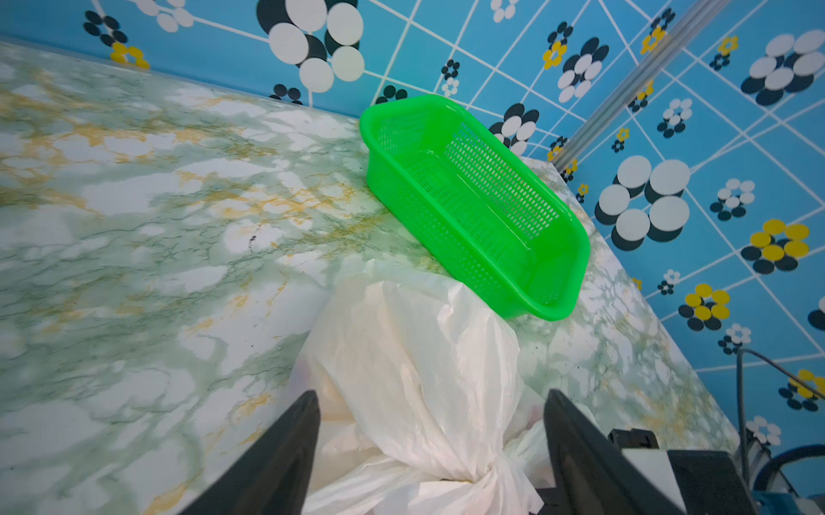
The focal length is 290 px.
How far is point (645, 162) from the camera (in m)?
0.725
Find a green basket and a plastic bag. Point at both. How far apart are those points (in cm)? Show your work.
Green basket: pixel (505, 237), depth ≈ 54.7 cm
Plastic bag: pixel (408, 358), depth ≈ 21.3 cm
Offset in the image plane ≈ 18.0 cm
Depth offset = 54.7 − 21.3 = 33.4 cm
Total distance = √(offset in the image plane² + depth offset²) = √(18.0² + 33.4²) = 37.9 cm
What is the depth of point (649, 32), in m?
0.642
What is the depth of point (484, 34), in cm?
53.4
